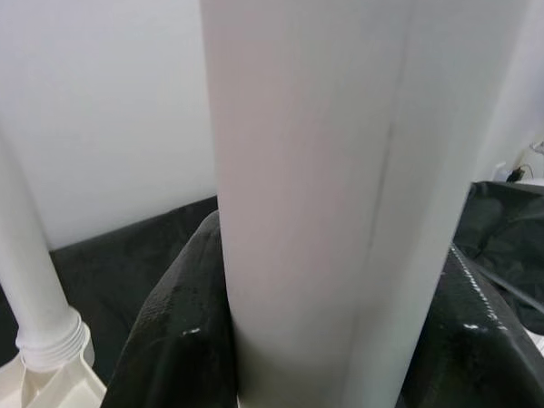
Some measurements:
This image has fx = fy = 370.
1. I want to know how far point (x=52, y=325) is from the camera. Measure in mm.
Somewhere near 337 millimeters.
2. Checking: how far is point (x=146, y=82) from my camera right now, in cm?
Looks like 48.4 centimeters.
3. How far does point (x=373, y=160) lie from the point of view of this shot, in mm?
Maybe 48 millimeters.
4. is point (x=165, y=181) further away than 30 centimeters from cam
Yep
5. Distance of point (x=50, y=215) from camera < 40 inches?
Yep
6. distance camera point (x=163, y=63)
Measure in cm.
That's 48.6 centimeters.
